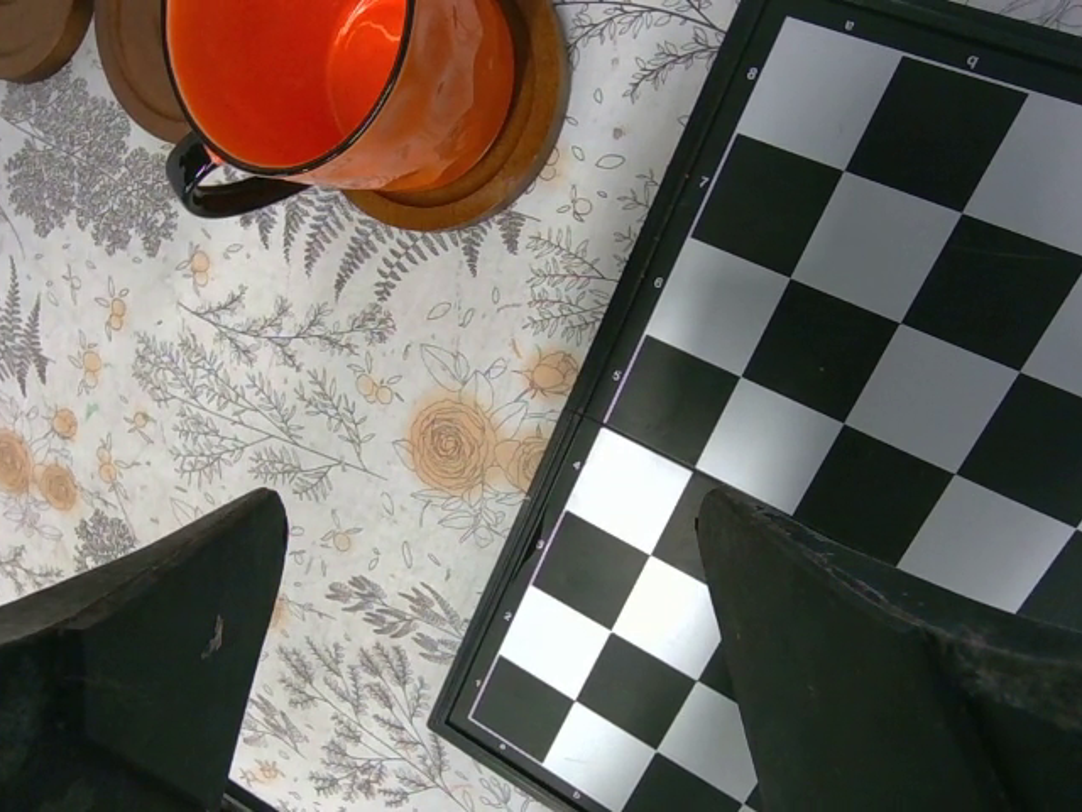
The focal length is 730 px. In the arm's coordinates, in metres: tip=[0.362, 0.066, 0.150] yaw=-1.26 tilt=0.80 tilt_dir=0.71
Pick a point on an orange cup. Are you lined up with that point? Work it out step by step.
Orange cup: at (342, 93)
Spot straight below the gripper: (625, 414)
Error right in the image ≈ -0.115 m
Error up in the image ≈ 0.123 m
Image right, in the arm's axes = (cos(yaw), sin(yaw)) = (cos(-1.26), sin(-1.26)) = (0.306, -0.952)
Image up, in the arm's axes = (-sin(yaw), cos(yaw)) = (0.952, 0.306)
Move = error right × image right + error up × image up = -0.115 × (0.306, -0.952) + 0.123 × (0.952, 0.306) = (0.082, 0.147) m
Target = tip + move = (0.362, 0.066) + (0.082, 0.147) = (0.444, 0.213) m
Length of the move = √(0.082² + 0.147²) = 0.168 m
Lined up (within 0.02 m)? 0.168 ≥ 0.02, so no
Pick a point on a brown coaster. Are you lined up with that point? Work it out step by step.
Brown coaster: at (450, 207)
Spot straight below the gripper: (625, 414)
Error right in the image ≈ -0.072 m
Error up in the image ≈ 0.078 m
Image right, in the arm's axes = (cos(yaw), sin(yaw)) = (cos(-1.26), sin(-1.26)) = (0.306, -0.952)
Image up, in the arm's axes = (-sin(yaw), cos(yaw)) = (0.952, 0.306)
Move = error right × image right + error up × image up = -0.072 × (0.306, -0.952) + 0.078 × (0.952, 0.306) = (0.052, 0.092) m
Target = tip + move = (0.362, 0.066) + (0.052, 0.092) = (0.414, 0.158) m
Length of the move = √(0.052² + 0.092²) = 0.106 m
Lined up (within 0.02 m)? 0.106 ≥ 0.02, so no
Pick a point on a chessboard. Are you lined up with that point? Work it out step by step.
Chessboard: at (898, 347)
Spot straight below the gripper: (625, 414)
Error right in the image ≈ 0.086 m
Error up in the image ≈ 0.026 m
Image right, in the arm's axes = (cos(yaw), sin(yaw)) = (cos(-1.26), sin(-1.26)) = (0.306, -0.952)
Image up, in the arm's axes = (-sin(yaw), cos(yaw)) = (0.952, 0.306)
Move = error right × image right + error up × image up = 0.086 × (0.306, -0.952) + 0.026 × (0.952, 0.306) = (0.051, -0.074) m
Target = tip + move = (0.362, 0.066) + (0.051, -0.074) = (0.413, -0.008) m
Length of the move = √(0.051² + (-0.074)²) = 0.090 m
Lined up (within 0.02 m)? 0.090 ≥ 0.02, so no
